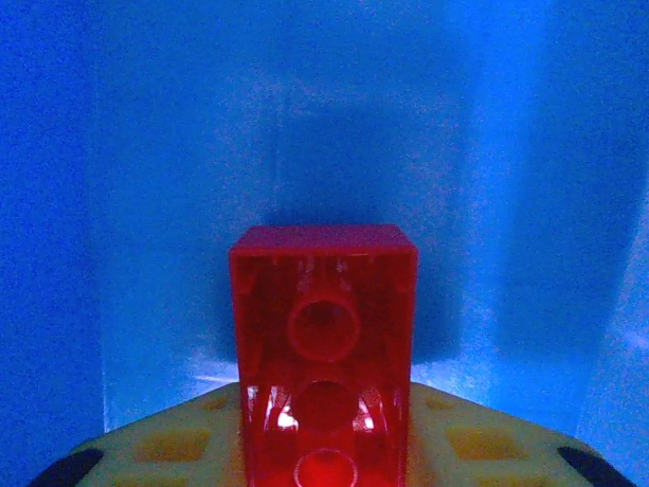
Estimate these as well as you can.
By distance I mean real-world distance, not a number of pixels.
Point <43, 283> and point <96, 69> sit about 1.8 inches from each other.
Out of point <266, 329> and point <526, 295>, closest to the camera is point <266, 329>.
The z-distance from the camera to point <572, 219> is 3.7 inches.
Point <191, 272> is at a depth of 3.9 inches.
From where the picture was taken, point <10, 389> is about 3.0 inches away.
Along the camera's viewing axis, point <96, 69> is 3.5 inches out.
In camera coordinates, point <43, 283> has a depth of 3.3 inches.
